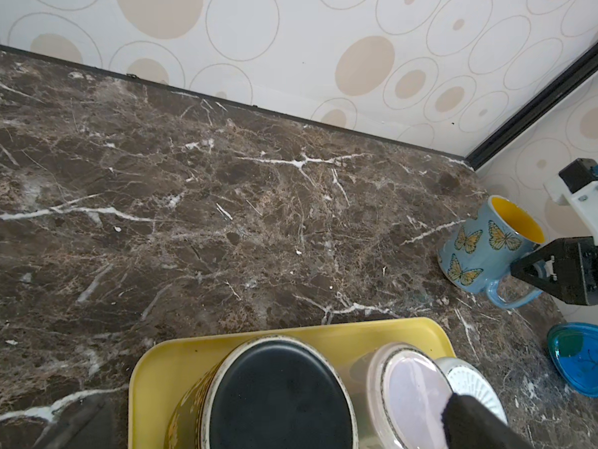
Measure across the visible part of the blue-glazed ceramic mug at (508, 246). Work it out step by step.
Actual size ≈ 12.7 cm
Edges: (474, 293), (531, 217)
Size in pixels = √((531 - 474)² + (293 - 217)²) = 95 px
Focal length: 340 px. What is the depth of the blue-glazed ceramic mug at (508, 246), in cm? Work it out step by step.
Depth = focal length · actual size / size in pixels = 340 · 12.7 / 95 = 45.5 cm
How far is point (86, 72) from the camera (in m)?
0.426
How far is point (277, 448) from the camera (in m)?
0.191
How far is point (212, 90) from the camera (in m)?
0.538
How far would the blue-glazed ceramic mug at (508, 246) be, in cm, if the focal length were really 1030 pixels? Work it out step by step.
Depth = focal length · actual size / size in pixels = 1030 · 12.7 / 95 = 137.7 cm
